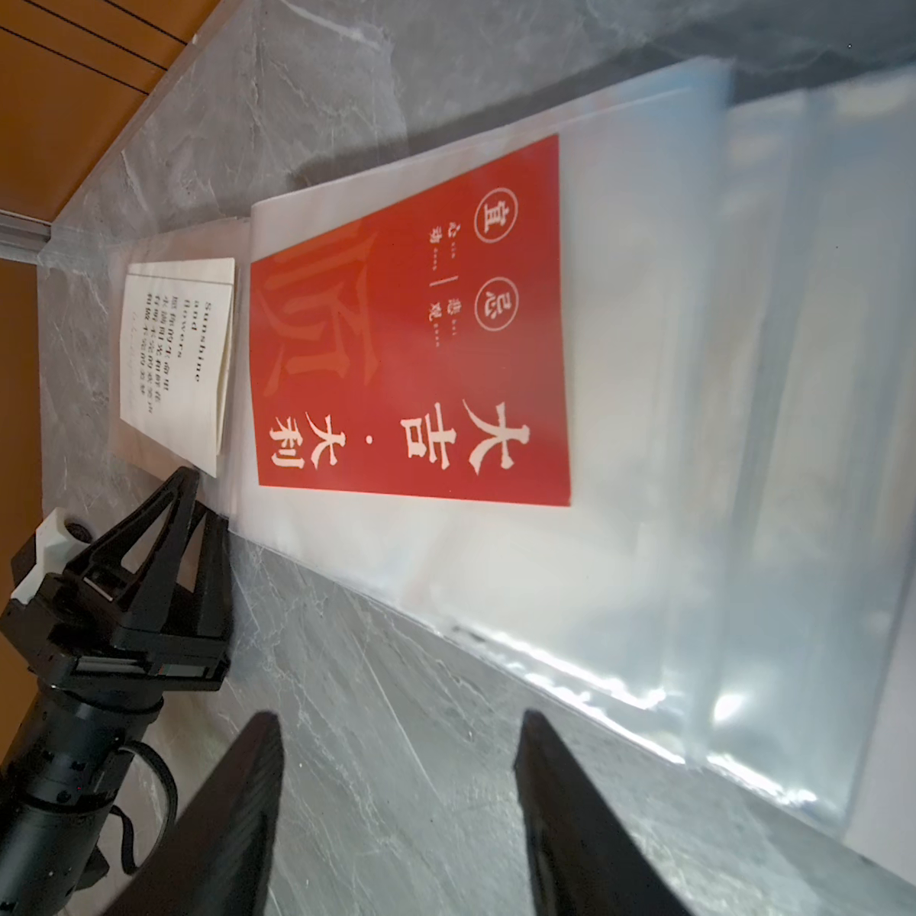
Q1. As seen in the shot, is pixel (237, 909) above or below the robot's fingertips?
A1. Below

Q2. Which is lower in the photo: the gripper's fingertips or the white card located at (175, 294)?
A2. The gripper's fingertips

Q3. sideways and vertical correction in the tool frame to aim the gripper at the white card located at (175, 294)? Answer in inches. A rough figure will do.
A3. Left by 5 inches and up by 1 inch

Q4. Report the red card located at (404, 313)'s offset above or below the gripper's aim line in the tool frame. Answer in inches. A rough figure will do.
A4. Up by 2 inches

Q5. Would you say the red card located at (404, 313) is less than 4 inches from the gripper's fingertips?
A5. Nope

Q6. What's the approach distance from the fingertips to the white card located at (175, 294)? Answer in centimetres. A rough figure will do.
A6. 26 centimetres

